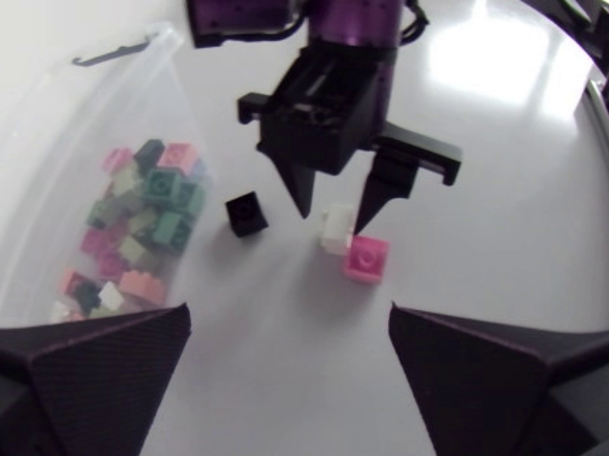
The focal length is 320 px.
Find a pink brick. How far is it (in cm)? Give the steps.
Pixel: (368, 249)
Opposite edges: (360, 281), (370, 238)
Size in the image = √((370 - 360)² + (281 - 238)²) = 44 px
Actual size ≈ 3.6 cm
Depth = focal length · actual size / size in the image = 320 · 3.6 / 44 = 26.2 cm
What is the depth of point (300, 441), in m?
0.212
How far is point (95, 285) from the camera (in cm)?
18.9
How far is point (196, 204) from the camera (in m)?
0.314
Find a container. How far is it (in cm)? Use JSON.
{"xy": [67, 242], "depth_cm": 15.6}
